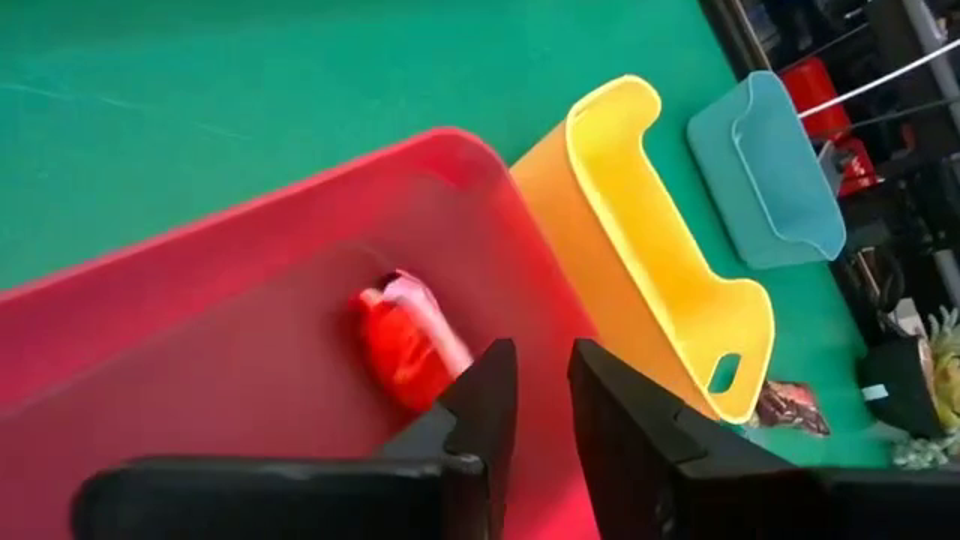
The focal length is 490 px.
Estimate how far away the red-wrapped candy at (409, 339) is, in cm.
16.0
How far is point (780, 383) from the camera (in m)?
0.343
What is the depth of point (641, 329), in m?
0.194
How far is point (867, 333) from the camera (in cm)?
56.7
